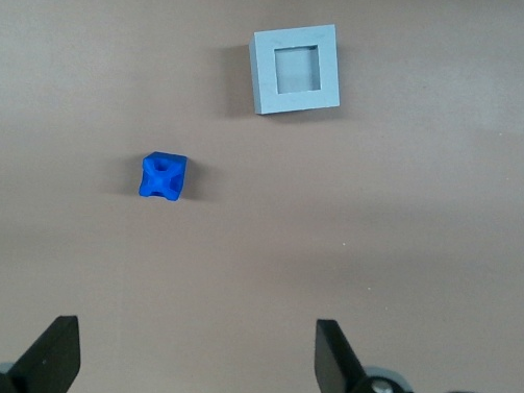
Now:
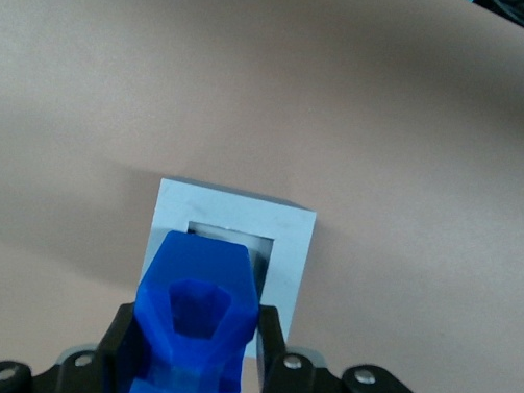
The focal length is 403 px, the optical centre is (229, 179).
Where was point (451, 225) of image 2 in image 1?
[410, 21]
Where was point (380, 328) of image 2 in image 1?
[386, 95]
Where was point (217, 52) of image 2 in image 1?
out of view
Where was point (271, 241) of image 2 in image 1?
[316, 46]
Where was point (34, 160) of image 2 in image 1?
[165, 62]
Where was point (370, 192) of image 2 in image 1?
[357, 17]
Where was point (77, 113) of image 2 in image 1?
[180, 27]
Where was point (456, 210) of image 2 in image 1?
[410, 11]
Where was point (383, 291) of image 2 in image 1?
[381, 72]
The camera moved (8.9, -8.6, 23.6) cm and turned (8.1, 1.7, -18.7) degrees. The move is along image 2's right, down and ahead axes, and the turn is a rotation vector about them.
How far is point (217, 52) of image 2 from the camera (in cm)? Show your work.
Same point in image 1: out of view, so can't triangulate
Estimated depth ≈ 30.2 cm
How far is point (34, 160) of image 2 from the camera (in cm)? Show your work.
Same point in image 1: (165, 62)
Lens distortion: small
With the camera's turn undone = (165, 62) rotated by (-8.1, -1.7, 18.7) degrees = (186, 105)
Parallax in x = 186 - 34 = 152 px
Pixels from centre = 186 - 229 = -43 px
Depth = (focal length · move right - pixels from centre · move ahead) / parallax = (403 · 8.9 - (-43) · 23.6) / 152 = (3586.7 - (-1014.8)) / 152 = 4601.5 / 152 = 30.3 cm
